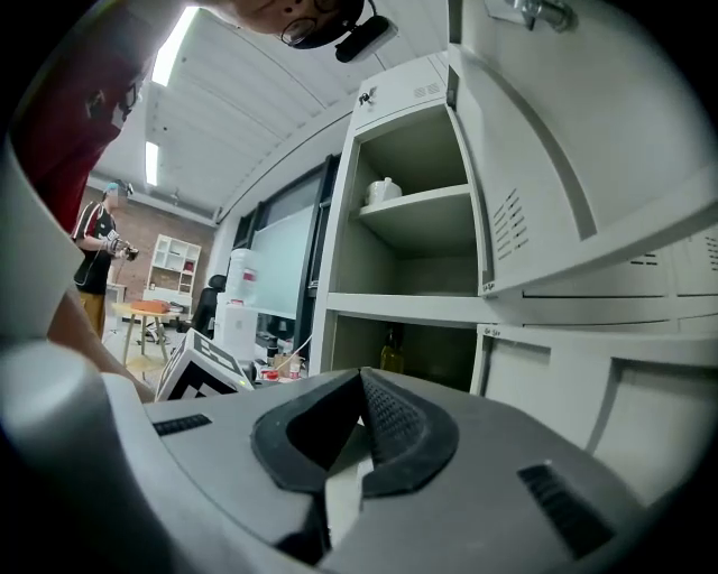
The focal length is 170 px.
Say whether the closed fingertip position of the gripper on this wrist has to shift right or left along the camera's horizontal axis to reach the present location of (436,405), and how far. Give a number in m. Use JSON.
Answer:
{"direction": "right", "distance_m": 0.041}

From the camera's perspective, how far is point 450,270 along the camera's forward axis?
1.838 feet

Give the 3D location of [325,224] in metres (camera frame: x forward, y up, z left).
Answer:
(1.515, 0.574, 0.310)

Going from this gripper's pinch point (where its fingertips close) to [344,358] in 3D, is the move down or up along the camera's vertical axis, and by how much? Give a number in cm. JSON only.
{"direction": "down", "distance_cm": 10.1}

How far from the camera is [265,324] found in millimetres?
2137

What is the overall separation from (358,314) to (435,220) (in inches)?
11.11

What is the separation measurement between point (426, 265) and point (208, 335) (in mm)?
2501

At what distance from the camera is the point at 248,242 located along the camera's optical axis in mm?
2583

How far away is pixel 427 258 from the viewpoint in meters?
0.614

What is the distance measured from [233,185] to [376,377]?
4.056 m

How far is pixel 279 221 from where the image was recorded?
2163 mm

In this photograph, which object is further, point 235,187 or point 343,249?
point 235,187

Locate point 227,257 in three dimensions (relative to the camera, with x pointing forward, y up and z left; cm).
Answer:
(307.3, 61.7, 283.4)

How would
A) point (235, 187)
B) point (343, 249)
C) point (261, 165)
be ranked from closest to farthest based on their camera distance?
point (343, 249) → point (261, 165) → point (235, 187)

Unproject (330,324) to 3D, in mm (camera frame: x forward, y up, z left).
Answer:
(309, -72, 53)

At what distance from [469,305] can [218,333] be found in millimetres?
1671

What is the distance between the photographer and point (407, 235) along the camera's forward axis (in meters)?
0.471

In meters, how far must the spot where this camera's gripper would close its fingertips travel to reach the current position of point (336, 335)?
0.219

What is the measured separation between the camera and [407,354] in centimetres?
58.9

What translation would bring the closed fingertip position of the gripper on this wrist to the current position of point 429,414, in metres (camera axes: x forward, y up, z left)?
(-0.051, 0.001, -0.035)

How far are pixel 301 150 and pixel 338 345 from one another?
7.444 feet

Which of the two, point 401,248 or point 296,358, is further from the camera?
point 296,358

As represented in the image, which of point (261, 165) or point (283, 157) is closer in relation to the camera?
point (283, 157)

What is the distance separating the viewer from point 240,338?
1.194m

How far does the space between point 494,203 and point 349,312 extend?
0.859 ft

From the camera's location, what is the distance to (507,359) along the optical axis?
0.125 m

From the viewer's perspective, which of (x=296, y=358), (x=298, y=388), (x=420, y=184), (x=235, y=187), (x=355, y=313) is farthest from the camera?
(x=235, y=187)
